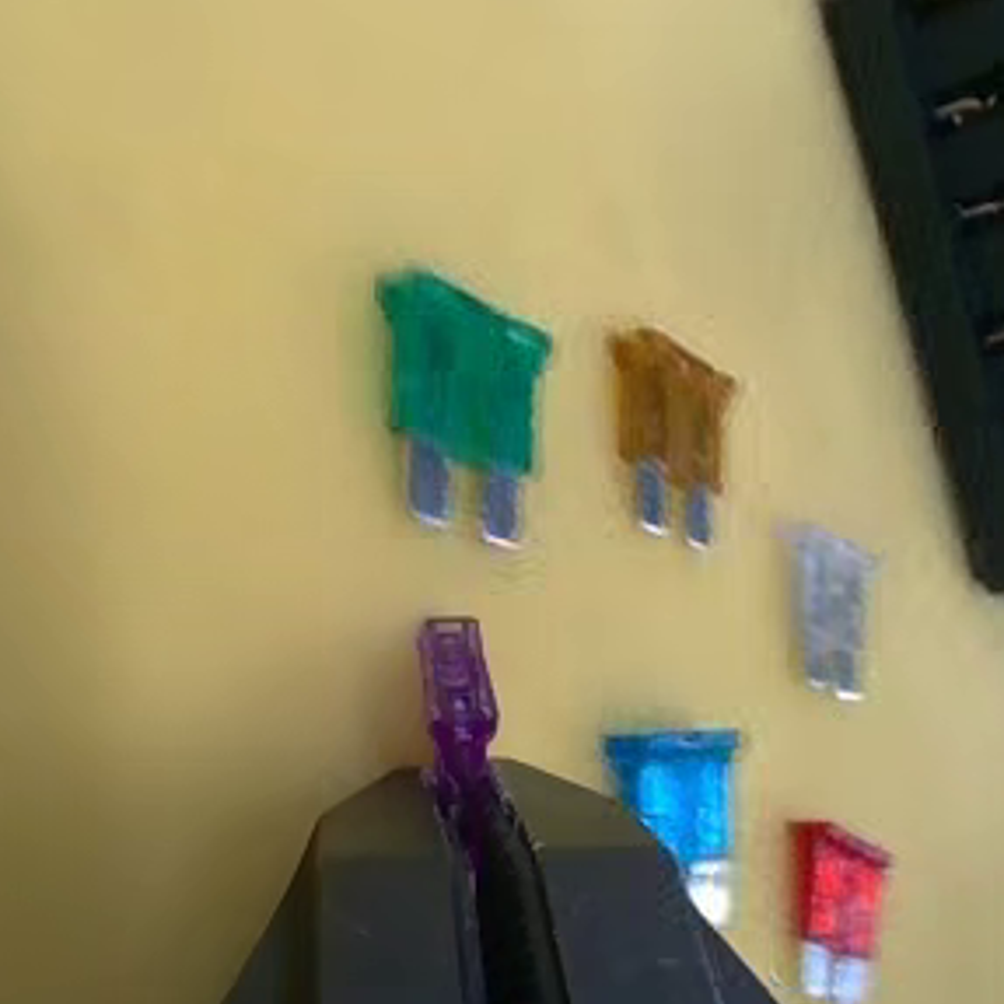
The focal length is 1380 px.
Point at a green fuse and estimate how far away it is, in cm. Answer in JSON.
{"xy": [467, 358], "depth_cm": 11.9}
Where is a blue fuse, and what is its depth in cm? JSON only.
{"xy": [676, 774], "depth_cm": 13.3}
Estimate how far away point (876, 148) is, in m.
0.213
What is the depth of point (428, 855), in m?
0.079
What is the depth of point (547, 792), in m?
0.090
